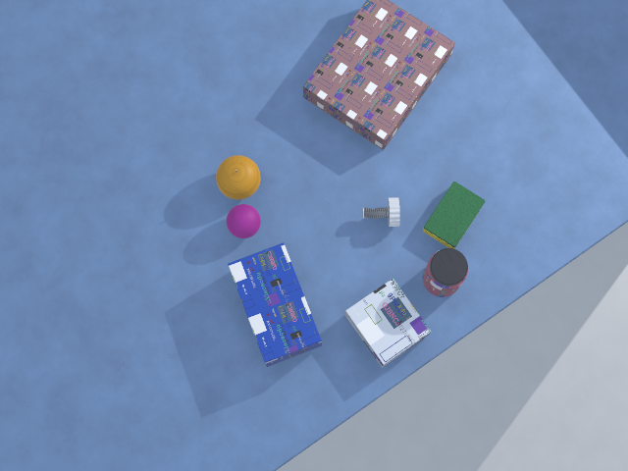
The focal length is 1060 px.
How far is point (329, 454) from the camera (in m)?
2.301
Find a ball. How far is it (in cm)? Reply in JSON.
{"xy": [243, 221], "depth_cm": 171.0}
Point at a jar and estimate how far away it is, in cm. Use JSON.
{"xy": [444, 272], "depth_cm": 163.8}
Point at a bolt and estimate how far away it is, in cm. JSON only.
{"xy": [386, 212], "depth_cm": 173.9}
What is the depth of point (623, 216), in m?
1.766
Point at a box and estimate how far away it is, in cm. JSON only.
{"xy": [378, 71], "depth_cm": 176.6}
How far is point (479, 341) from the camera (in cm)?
235.3
